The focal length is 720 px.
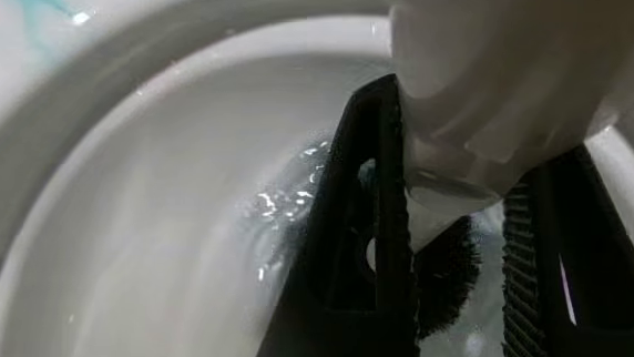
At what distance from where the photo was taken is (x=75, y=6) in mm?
222

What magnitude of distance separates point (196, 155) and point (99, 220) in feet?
0.16

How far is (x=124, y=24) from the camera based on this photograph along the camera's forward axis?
22.6cm

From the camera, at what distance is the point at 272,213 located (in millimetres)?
378

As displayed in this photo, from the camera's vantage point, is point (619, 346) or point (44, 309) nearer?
point (619, 346)

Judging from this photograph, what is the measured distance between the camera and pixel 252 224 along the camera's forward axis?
372mm

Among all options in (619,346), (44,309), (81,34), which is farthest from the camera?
(44,309)

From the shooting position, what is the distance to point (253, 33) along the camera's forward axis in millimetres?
281

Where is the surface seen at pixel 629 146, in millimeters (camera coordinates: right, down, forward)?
(121, -12, 266)

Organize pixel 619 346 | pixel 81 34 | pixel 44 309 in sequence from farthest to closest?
pixel 44 309 > pixel 81 34 > pixel 619 346

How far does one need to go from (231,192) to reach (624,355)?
286 millimetres

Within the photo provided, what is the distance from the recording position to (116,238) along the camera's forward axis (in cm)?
32.7

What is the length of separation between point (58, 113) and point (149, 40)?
4.0 centimetres

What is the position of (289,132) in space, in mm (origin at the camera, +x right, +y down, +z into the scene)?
(-12, -23, 348)

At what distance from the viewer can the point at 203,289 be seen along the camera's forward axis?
14.46 inches

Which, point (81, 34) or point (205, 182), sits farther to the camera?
point (205, 182)

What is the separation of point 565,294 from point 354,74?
23.0cm

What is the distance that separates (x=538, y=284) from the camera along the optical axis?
0.09 meters

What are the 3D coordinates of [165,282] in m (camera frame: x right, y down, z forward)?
(-0.071, 0.049, 0.354)

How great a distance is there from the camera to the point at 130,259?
0.34 metres

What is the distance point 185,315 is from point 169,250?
0.123 feet

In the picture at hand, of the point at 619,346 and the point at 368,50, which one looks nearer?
the point at 619,346

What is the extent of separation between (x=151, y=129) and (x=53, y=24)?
3.27 inches
